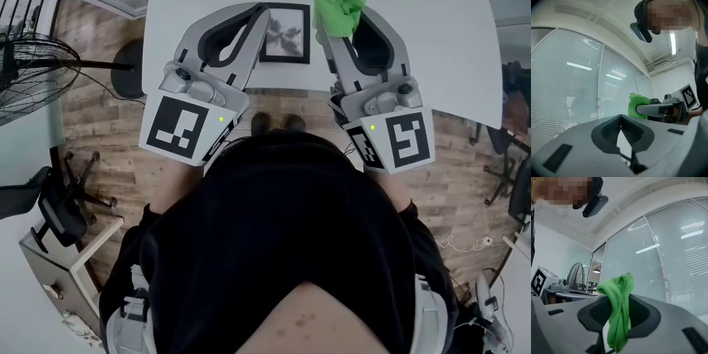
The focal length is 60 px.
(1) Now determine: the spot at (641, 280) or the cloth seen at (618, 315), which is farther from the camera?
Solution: the spot at (641, 280)
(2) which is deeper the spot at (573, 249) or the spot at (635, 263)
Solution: the spot at (573, 249)
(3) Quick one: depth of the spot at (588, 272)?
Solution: about 1.8 meters
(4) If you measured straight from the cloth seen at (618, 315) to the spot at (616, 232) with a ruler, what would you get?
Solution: about 1.4 meters
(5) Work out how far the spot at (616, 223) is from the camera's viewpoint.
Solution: about 1.4 meters
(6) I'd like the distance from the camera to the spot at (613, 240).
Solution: about 1.2 meters
